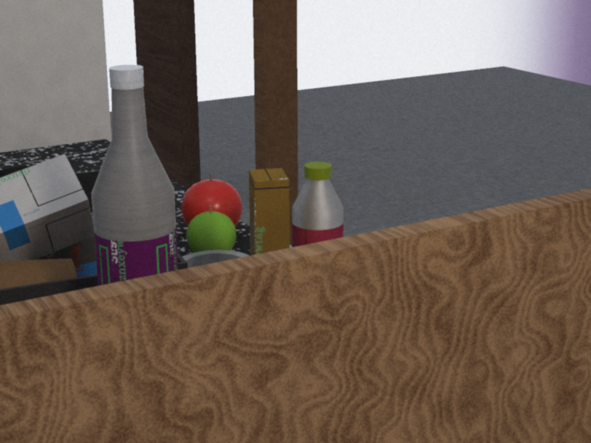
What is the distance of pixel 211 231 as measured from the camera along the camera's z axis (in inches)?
49.93

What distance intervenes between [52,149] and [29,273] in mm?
809

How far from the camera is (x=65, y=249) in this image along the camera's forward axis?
3.964ft

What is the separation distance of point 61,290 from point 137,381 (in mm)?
426

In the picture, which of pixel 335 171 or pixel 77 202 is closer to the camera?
pixel 77 202

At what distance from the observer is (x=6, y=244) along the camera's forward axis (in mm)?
1098

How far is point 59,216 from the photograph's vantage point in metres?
1.105

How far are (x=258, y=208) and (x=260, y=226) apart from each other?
0.063 ft

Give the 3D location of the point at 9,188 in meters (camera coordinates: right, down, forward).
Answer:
(-0.313, -0.036, 1.112)

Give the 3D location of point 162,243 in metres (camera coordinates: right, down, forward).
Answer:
(-0.122, 0.020, 0.932)

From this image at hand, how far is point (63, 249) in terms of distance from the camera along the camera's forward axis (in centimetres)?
120.7

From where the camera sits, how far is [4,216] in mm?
1090

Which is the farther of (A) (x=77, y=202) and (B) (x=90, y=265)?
(B) (x=90, y=265)

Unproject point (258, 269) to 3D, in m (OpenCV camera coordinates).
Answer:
(-0.024, 0.031, 0.651)

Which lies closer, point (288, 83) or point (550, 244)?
point (550, 244)

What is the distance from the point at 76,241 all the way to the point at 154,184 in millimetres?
274

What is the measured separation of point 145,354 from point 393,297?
18.5cm

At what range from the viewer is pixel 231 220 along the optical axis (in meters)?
1.354

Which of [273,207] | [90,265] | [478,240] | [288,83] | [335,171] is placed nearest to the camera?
[478,240]

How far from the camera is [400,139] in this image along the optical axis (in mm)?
5223

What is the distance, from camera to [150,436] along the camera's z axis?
64.6 cm

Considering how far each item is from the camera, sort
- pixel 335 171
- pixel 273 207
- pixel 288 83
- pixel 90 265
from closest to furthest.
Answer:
1. pixel 273 207
2. pixel 90 265
3. pixel 288 83
4. pixel 335 171

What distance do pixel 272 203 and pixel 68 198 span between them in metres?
0.234
